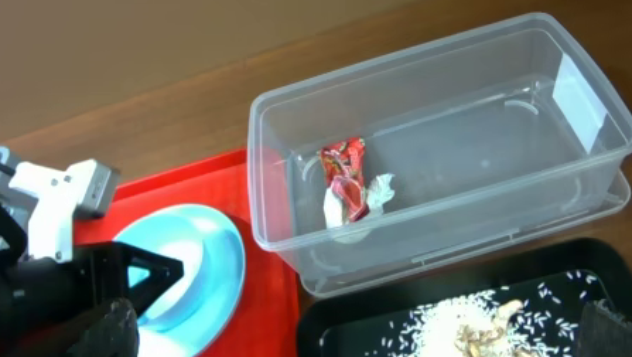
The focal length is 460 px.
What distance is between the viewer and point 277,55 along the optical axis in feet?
2.219

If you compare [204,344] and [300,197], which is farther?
[300,197]

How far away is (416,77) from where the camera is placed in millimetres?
469

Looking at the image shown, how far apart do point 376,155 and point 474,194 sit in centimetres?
17.9

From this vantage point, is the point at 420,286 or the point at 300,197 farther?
the point at 300,197

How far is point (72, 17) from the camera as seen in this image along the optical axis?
615mm

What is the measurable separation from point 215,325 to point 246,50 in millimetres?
412

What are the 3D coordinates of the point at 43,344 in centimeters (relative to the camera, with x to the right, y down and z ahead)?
(-4.2, 2.6, 7.6)

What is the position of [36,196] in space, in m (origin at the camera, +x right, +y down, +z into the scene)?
(-0.208, 0.013, 0.362)

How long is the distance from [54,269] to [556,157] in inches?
17.30

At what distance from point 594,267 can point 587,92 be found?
151 millimetres

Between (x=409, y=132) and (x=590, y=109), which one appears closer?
(x=590, y=109)

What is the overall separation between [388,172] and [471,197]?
15.6 centimetres

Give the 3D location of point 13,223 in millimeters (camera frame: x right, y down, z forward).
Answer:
(-195, 28, 317)

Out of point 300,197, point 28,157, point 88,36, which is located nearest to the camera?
point 300,197

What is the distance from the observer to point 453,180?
464mm

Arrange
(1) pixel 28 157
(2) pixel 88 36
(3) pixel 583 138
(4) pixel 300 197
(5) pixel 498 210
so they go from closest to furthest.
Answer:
(5) pixel 498 210 < (3) pixel 583 138 < (4) pixel 300 197 < (2) pixel 88 36 < (1) pixel 28 157

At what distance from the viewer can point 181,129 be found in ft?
2.117

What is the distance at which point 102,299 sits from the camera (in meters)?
0.342

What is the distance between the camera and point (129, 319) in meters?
0.098

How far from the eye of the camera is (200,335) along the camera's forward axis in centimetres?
44.1

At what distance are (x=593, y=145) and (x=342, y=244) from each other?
0.247m

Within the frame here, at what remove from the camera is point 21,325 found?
0.305 m
